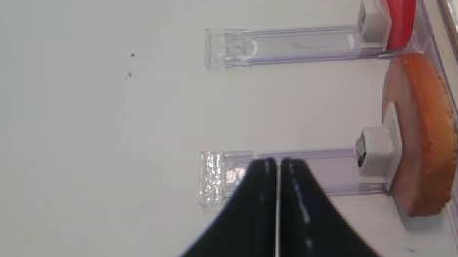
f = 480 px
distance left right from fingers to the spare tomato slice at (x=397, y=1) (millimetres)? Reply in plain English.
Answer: To line the gripper up with the spare tomato slice at (x=397, y=1), it needs to move 93 mm right.
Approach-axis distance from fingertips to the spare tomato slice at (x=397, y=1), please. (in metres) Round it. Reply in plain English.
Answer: The forward offset of the spare tomato slice at (x=397, y=1) from the gripper's fingertips along the gripper's pointing direction is 0.24 m.
